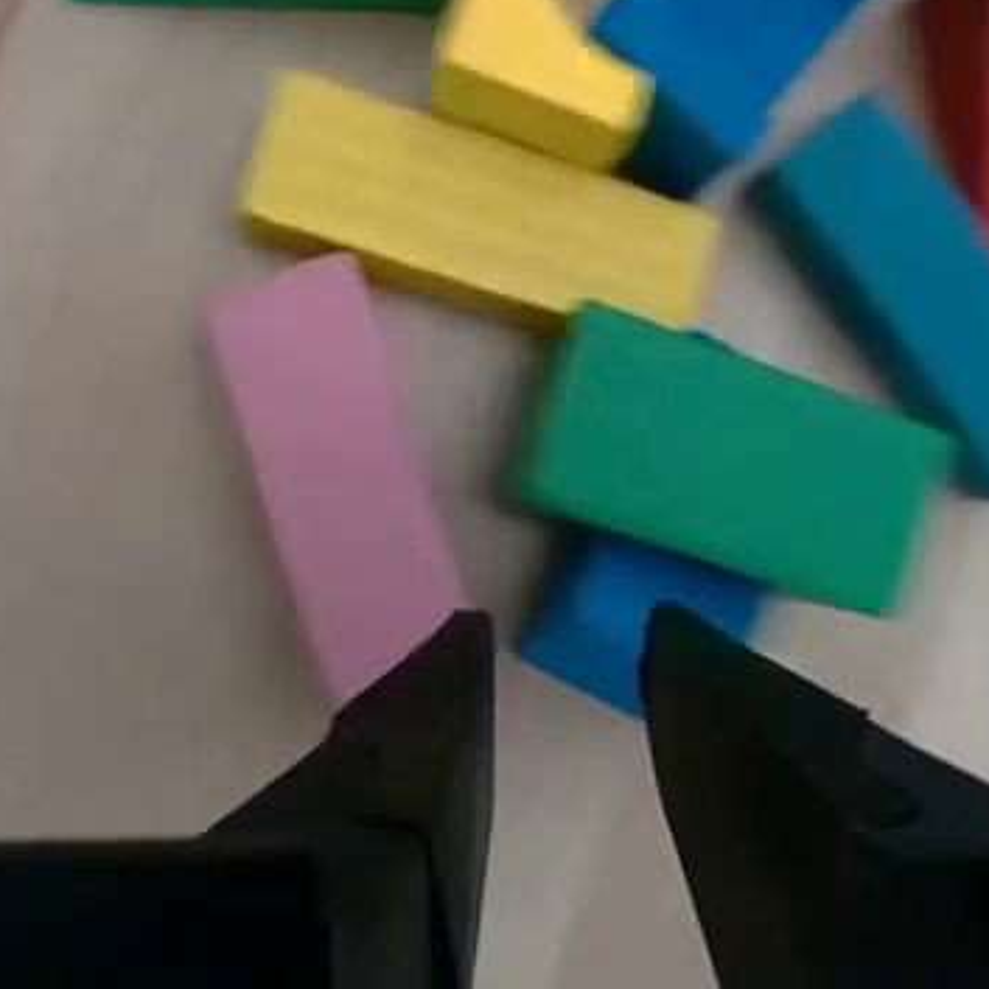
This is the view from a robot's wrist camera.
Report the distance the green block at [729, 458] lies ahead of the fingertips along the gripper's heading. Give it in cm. 2.6 centimeters.
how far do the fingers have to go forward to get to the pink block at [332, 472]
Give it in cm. 3.2 centimeters.
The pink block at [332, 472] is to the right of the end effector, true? No.
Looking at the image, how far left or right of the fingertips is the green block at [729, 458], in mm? Right: 24 millimeters.
